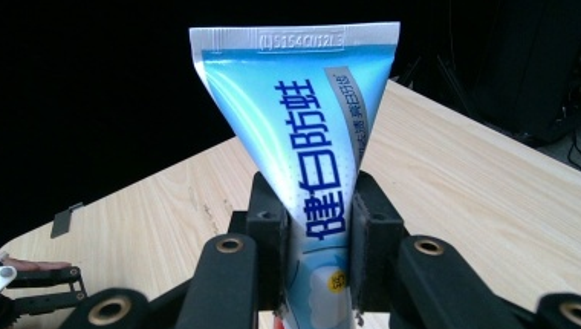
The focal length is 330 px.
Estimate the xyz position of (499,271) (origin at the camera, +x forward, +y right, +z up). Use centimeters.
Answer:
(27.3, 16.9, -8.7)

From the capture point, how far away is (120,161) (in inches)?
30.26

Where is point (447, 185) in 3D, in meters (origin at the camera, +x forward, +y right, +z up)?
(0.350, 0.162, -0.022)

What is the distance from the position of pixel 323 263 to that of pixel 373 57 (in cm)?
6.1

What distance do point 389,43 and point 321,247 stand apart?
0.203 feet

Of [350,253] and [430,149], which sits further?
[430,149]

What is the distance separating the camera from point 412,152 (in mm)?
398

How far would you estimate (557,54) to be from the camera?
104.2 centimetres

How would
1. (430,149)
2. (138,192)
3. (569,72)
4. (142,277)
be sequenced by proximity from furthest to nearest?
(569,72) > (138,192) > (430,149) > (142,277)

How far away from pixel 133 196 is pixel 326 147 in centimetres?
41.6

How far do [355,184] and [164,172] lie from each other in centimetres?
42.4

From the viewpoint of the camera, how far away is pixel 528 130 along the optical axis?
4.024 feet

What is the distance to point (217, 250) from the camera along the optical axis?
6.7cm

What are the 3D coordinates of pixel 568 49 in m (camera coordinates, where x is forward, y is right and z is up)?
(1.016, 0.822, 0.340)

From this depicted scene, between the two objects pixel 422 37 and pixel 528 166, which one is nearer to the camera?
pixel 528 166

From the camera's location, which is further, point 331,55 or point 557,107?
point 557,107

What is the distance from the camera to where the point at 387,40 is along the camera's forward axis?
9.8 centimetres

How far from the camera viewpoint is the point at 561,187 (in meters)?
0.324

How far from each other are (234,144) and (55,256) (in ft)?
0.856

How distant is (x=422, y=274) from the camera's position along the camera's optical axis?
6.1 centimetres

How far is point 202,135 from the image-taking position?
872 mm

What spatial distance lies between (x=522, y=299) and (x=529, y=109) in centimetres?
118.0

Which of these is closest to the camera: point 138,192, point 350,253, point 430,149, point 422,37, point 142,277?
point 350,253
